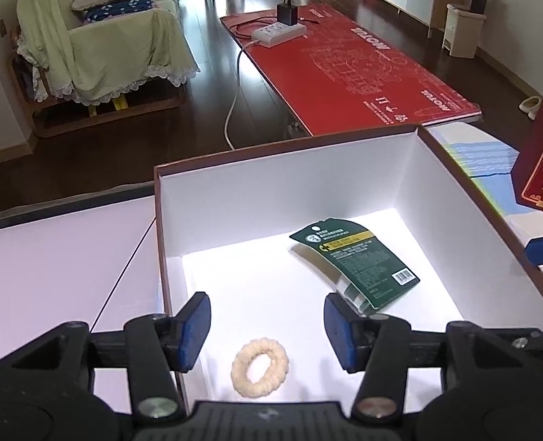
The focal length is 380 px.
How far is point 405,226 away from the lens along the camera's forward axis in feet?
1.290

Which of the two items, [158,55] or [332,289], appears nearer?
[332,289]

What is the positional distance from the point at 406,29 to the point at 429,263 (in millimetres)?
3164

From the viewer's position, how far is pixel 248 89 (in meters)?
2.052

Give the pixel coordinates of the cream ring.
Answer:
(260, 367)

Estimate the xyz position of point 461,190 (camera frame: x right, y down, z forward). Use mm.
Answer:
(159, -25, 285)

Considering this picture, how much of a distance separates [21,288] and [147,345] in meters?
0.362

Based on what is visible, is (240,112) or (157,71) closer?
(157,71)

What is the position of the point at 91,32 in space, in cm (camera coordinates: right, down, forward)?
(-84.6, -87.6, 145.5)

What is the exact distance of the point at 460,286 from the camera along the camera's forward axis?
31.1 cm

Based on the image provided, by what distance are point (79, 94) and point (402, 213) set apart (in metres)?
1.787

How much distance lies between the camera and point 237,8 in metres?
3.171

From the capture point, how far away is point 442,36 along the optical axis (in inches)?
104.37

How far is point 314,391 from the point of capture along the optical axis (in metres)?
0.281

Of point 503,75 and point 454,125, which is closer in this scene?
point 454,125

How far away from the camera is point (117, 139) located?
1.752 metres

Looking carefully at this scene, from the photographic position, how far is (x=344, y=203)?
37.9cm

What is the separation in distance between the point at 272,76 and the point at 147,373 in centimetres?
83.2
